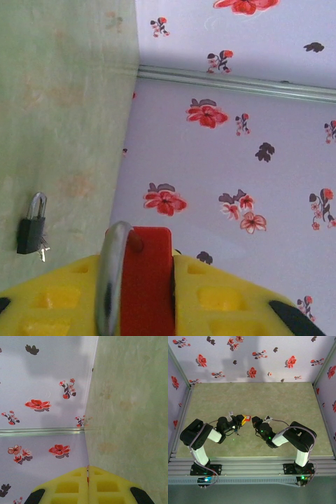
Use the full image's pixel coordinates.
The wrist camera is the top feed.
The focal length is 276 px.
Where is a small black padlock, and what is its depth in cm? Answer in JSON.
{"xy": [31, 230], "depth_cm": 22.5}
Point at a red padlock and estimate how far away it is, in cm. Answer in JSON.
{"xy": [146, 280], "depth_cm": 8.0}
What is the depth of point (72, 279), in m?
0.07
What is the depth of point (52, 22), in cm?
22.9
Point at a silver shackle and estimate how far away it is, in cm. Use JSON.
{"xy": [110, 273], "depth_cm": 6.5}
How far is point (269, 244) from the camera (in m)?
0.72
